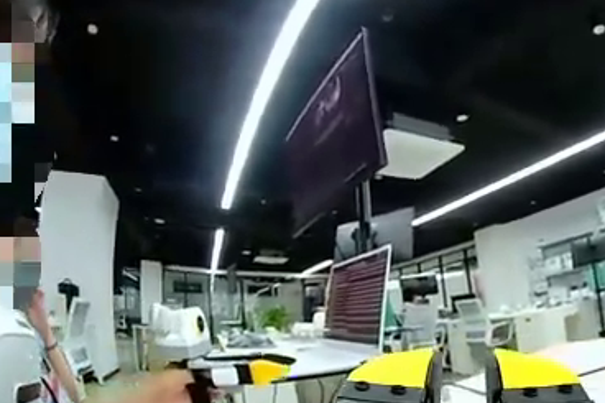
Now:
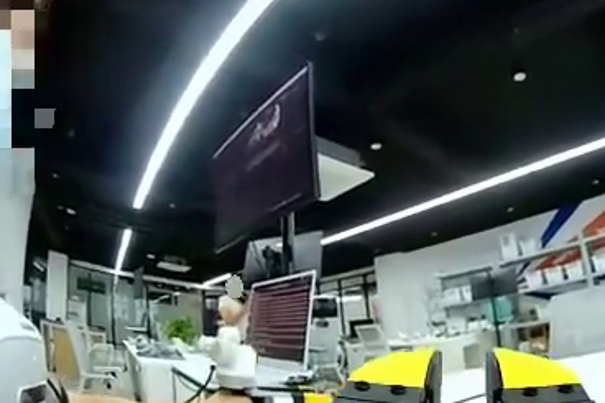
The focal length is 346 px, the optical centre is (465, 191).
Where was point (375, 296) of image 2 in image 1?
[476, 271]
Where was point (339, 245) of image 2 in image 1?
[439, 222]
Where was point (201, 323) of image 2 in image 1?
[301, 310]
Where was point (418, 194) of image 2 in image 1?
[512, 164]
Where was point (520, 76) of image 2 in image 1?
[600, 29]
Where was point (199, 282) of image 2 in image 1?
[298, 271]
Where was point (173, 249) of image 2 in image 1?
[267, 242]
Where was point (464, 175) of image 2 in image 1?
[555, 140]
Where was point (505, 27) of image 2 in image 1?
out of view
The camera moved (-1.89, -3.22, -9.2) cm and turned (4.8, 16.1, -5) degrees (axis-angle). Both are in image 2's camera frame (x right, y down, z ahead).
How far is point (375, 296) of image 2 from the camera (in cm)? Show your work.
Same point in image 1: (476, 271)
Lens distortion: too large to triangulate
Depth by eye ≈ 551.1 cm
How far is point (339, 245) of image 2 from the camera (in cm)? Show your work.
Same point in image 1: (439, 222)
Lens distortion: too large to triangulate
Depth by eye ≈ 561.4 cm
